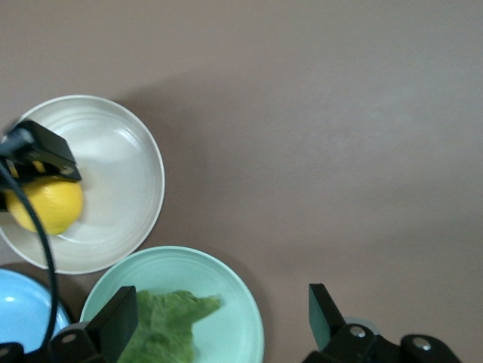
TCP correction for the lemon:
179 millimeters to the left, then 26 millimeters up
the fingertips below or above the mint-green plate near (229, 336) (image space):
Above
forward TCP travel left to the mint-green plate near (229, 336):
131 millimeters
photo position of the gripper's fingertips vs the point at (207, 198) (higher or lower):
Lower
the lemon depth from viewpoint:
296 millimeters
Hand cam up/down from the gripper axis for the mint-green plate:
Down
